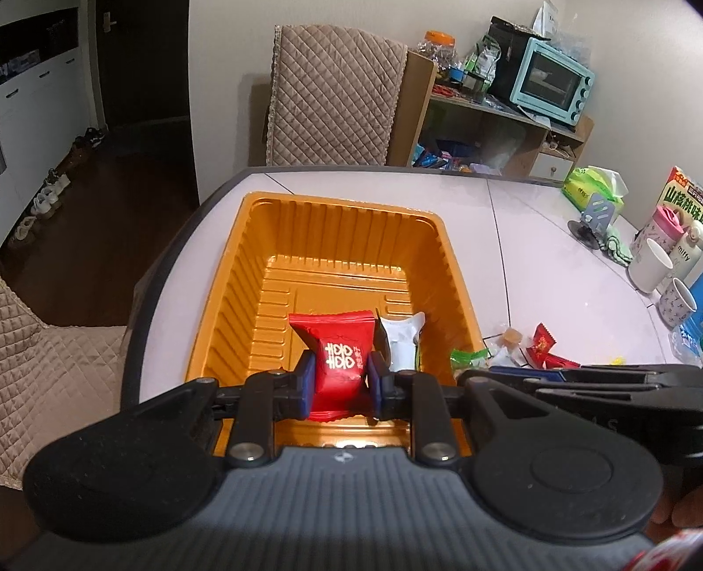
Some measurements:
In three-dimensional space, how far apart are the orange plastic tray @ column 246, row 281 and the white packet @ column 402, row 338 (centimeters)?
15.2cm
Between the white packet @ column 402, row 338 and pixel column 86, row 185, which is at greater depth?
pixel column 86, row 185
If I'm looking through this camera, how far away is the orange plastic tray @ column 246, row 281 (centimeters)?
29.3cm
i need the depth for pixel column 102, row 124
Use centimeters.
205.9cm
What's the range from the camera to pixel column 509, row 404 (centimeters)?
8.0cm
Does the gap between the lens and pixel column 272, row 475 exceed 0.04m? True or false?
true
